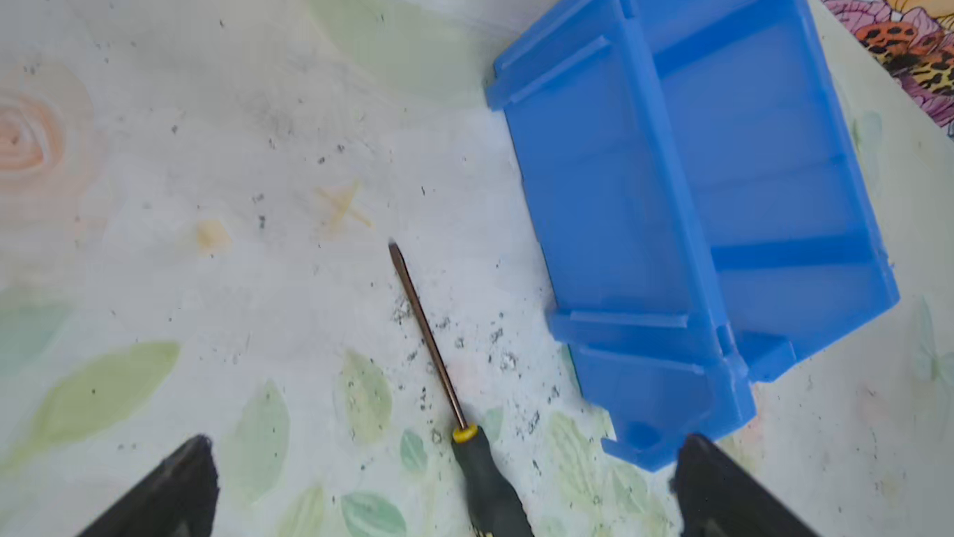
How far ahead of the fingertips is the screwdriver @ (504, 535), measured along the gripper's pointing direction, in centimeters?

About 7.4 cm, forward only.

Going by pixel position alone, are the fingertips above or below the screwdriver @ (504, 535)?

In the shot, the fingertips are above the screwdriver @ (504, 535).

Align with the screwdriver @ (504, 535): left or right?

It's right for the screwdriver @ (504, 535).

